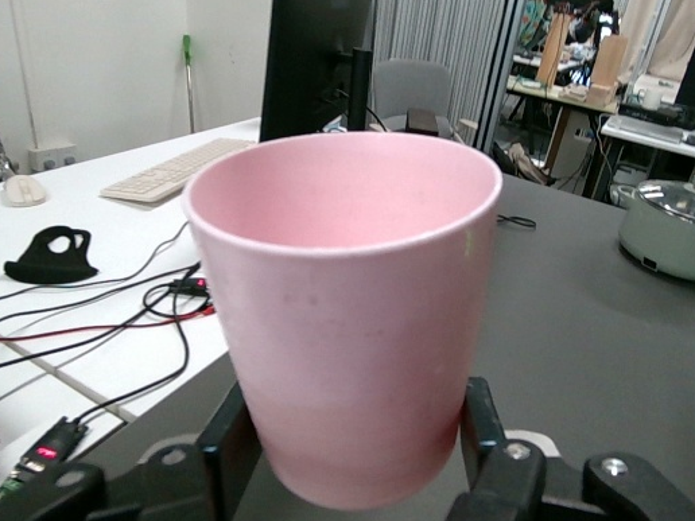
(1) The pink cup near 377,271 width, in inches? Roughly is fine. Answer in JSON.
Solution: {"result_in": 2}
